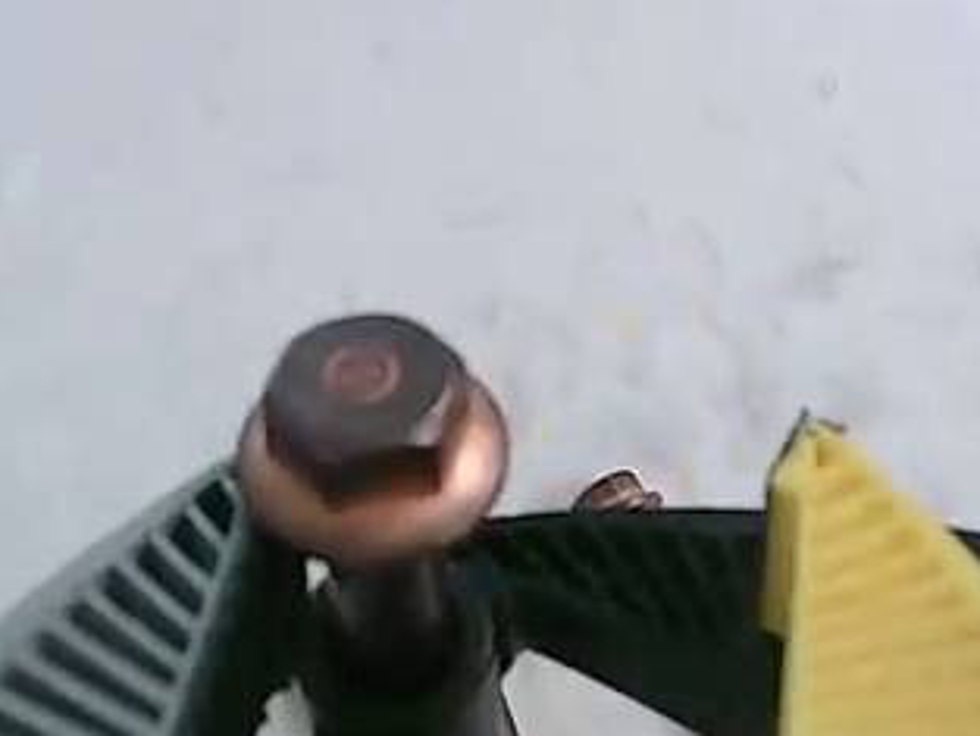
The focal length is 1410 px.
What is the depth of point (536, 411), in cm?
31.0
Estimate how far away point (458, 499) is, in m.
0.112
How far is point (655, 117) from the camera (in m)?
0.362
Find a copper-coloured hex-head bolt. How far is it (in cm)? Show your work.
Location: (374, 443)
Opposite edges: (321, 554), (436, 335)
Apparent size = sqrt((436 - 321)^2 + (554 - 335)^2) = 247 px
Actual size ≈ 2.0 cm
Distance = focal length * actual size / apparent size = 1410 * 2.0 / 247 = 11.4 cm
